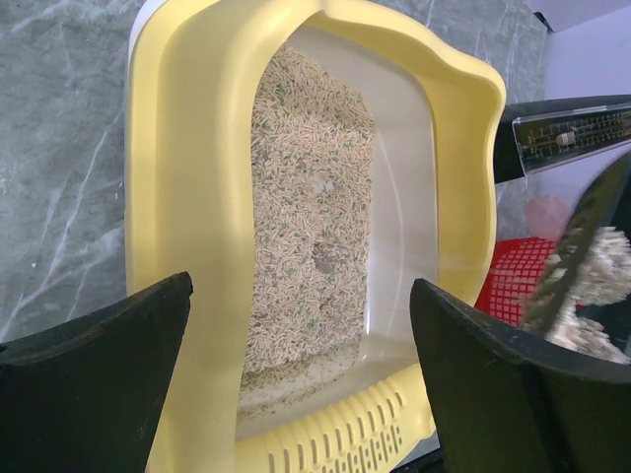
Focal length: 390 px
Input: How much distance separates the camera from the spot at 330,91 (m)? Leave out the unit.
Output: 0.360
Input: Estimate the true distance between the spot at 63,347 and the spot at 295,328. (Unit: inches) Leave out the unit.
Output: 11.1
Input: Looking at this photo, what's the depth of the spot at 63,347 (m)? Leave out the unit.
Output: 0.078
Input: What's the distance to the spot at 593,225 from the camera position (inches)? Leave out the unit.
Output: 5.9
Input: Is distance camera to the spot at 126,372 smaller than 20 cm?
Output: Yes
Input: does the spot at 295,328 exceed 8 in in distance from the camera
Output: Yes
